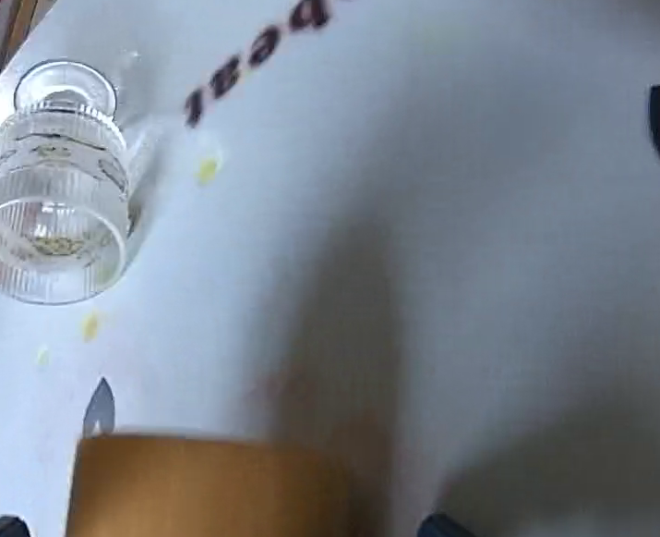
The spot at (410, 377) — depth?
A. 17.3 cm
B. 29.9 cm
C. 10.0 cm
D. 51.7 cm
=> A
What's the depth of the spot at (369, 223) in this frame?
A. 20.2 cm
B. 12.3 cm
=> A
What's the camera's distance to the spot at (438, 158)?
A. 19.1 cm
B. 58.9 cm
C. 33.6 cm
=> A
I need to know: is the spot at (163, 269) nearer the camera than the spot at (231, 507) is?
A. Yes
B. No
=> B
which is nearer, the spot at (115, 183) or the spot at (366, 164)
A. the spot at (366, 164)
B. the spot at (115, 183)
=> A
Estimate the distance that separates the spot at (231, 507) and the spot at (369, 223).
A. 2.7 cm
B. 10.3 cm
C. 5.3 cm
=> B
